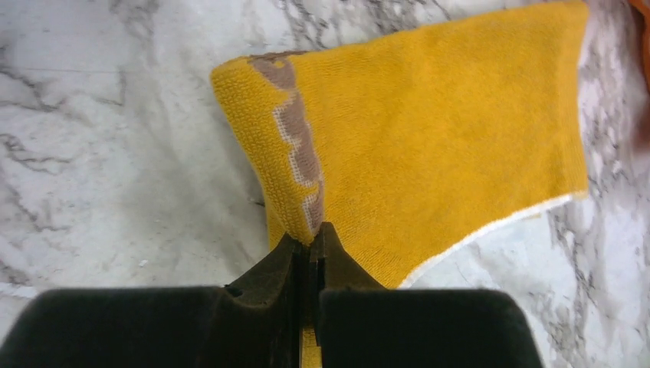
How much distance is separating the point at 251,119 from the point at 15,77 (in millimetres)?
117

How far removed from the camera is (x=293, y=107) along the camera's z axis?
4.58 inches

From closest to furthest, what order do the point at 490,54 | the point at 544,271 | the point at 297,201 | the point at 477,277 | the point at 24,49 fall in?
1. the point at 297,201
2. the point at 24,49
3. the point at 490,54
4. the point at 477,277
5. the point at 544,271

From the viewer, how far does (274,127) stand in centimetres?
11.1

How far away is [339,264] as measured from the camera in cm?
9.3

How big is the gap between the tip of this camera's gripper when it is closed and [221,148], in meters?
0.066

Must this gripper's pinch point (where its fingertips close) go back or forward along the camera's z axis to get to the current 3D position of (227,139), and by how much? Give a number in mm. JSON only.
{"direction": "forward", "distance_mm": 24}

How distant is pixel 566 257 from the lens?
0.271 meters

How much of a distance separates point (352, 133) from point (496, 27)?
12.0 cm

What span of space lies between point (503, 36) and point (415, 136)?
0.089 meters

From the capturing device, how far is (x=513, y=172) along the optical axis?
0.235 m

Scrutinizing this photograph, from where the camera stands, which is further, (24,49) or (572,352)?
(572,352)

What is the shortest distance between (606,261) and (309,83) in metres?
0.304

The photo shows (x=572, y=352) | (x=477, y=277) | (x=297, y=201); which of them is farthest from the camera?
(x=572, y=352)

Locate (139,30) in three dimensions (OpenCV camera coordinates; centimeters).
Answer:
(-8.8, -7.3, 15.4)

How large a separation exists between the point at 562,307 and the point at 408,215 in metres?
0.184

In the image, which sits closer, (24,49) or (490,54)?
(24,49)

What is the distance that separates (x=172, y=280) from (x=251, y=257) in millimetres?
43

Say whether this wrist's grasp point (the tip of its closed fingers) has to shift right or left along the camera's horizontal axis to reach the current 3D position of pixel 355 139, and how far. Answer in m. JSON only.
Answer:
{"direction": "right", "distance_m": 0.022}

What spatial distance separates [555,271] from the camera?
268 mm

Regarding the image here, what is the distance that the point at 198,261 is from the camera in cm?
17.8

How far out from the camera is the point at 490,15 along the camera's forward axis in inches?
8.19

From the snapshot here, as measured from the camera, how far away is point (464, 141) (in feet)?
0.715

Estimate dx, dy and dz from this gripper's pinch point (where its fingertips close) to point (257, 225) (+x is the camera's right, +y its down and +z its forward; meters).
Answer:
(-0.032, 0.003, 0.036)

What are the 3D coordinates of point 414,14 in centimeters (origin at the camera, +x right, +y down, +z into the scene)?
(5.1, -10.2, 19.6)

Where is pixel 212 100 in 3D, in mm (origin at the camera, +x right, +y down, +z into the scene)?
(-58, -43, 168)

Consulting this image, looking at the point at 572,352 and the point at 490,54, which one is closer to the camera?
the point at 490,54
